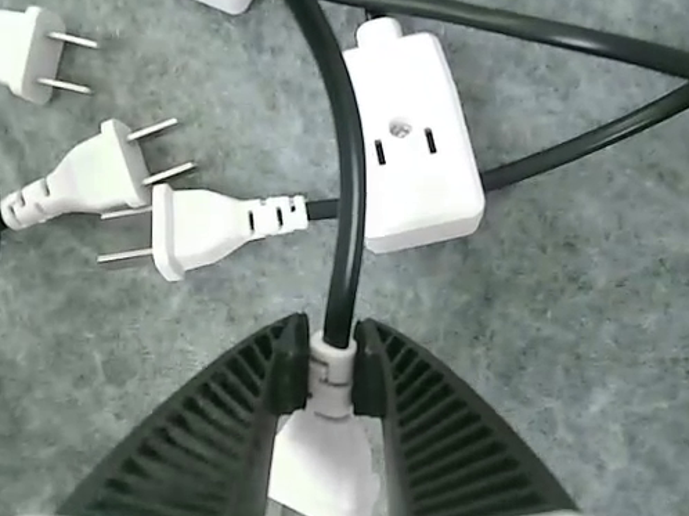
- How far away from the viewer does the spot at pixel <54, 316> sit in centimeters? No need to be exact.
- about 18 centimetres
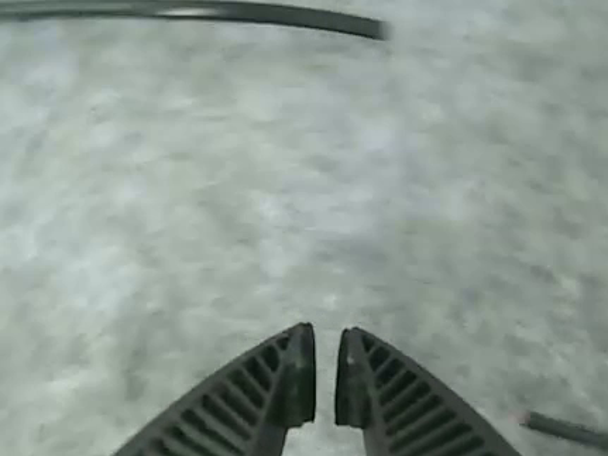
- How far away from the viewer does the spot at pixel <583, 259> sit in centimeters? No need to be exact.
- about 17 centimetres
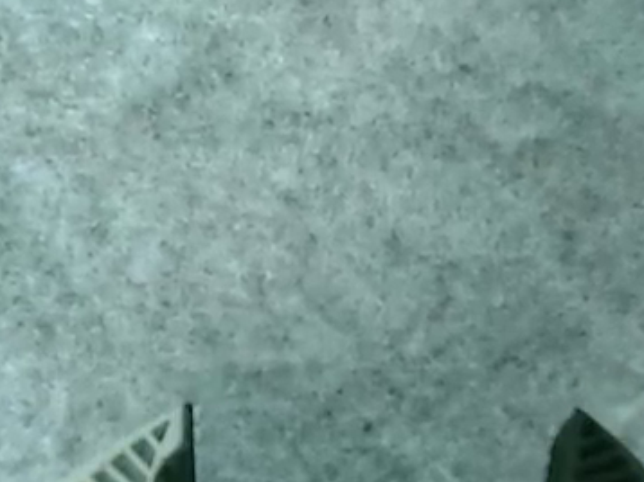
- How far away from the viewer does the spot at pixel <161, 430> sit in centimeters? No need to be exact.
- about 11 centimetres
